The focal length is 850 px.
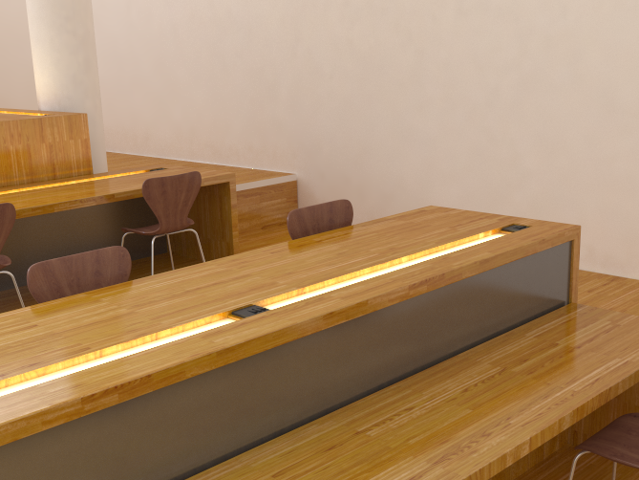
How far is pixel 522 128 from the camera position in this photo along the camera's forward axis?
203 inches

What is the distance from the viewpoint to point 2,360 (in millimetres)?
2133

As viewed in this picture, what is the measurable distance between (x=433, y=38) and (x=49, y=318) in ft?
12.3

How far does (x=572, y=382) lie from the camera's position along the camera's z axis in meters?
2.67

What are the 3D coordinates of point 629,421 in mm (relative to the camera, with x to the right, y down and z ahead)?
(1062, 620, 2898)

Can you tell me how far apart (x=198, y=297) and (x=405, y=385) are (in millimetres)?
713

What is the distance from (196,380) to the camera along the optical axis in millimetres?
2141

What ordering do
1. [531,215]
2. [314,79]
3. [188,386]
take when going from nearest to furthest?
[188,386] → [531,215] → [314,79]

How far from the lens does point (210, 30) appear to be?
707cm

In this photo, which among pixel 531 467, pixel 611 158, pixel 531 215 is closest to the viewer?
pixel 531 467

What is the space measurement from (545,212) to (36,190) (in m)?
3.00

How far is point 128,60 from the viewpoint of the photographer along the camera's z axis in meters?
8.00

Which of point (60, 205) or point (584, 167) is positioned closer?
point (60, 205)

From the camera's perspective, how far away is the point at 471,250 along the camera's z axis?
122 inches

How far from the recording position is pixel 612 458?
2601 millimetres

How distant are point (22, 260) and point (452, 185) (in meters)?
2.76

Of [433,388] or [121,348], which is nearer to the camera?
[121,348]

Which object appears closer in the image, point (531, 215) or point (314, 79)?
point (531, 215)

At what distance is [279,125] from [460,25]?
1.85 m

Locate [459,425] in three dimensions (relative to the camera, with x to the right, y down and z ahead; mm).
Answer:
(399, 526, 2401)

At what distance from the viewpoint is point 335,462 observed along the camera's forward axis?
7.23 feet

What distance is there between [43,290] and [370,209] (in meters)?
3.66

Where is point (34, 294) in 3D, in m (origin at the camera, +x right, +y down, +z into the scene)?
(-0.93, 0.18, 2.74)
